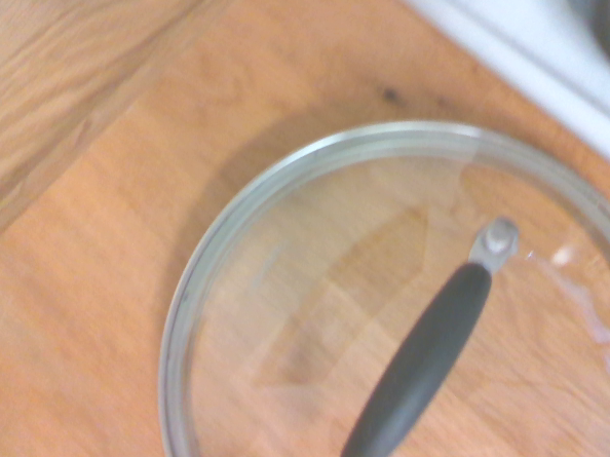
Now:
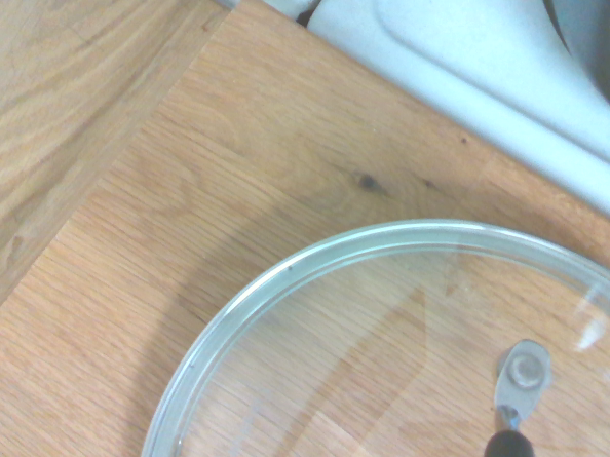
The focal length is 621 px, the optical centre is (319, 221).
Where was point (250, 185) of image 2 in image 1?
[290, 87]
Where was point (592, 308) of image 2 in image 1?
[562, 215]
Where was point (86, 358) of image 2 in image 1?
[139, 212]
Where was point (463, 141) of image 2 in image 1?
[474, 70]
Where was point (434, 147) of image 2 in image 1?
[450, 72]
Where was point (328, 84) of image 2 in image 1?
[366, 11]
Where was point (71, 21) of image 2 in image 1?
out of view
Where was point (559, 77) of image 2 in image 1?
[566, 29]
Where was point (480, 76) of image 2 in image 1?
[498, 22]
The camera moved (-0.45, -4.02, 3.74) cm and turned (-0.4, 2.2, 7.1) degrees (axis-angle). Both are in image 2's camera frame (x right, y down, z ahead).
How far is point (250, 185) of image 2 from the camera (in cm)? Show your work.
Same point in image 1: (290, 87)
Lens distortion: small
With the camera's turn undone = (290, 87) rotated by (0.4, -2.2, -7.1) degrees = (249, 88)
Shift in y = 88 − 185 = -97 px
Pixels from centre = 88 − 221 = -133 px
Depth = (focal length × move down − pixels from centre × move ahead) / shift = (621 × (-4.02) − (-133) × 3.74) / (-97) = (-2496.42 − (-497.42)) / (-97) = -1999 / (-97) = 20.6 cm
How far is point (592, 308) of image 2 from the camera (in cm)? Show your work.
Same point in image 1: (562, 215)
Lens distortion: small
With the camera's turn undone = (562, 215) rotated by (0.4, -2.2, -7.1) degrees = (532, 183)
Shift in y = 183 − 308 = -125 px
Pixels from centre = 183 − 221 = -38 px
Depth = (focal length × move down − pixels from centre × move ahead) / shift = (621 × (-4.02) − (-38) × 3.74) / (-125) = (-2496.42 − (-142.12)) / (-125) = -2354.3 / (-125) = 18.8 cm
